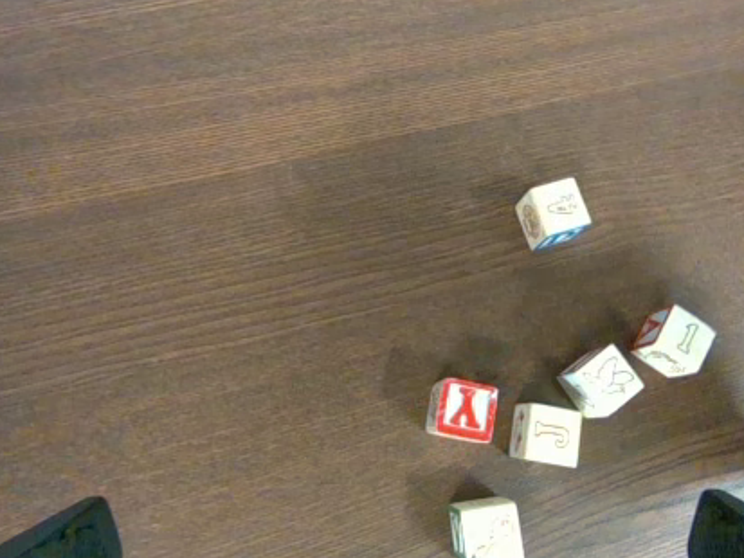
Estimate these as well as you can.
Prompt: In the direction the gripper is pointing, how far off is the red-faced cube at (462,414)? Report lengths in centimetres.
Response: 18.6 cm along the approach axis.

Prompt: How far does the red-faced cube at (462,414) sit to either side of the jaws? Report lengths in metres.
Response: Just about 0.028 m right.

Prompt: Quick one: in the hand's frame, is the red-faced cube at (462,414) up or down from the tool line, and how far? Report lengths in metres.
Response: It's 0.110 m down in the gripper's frame.

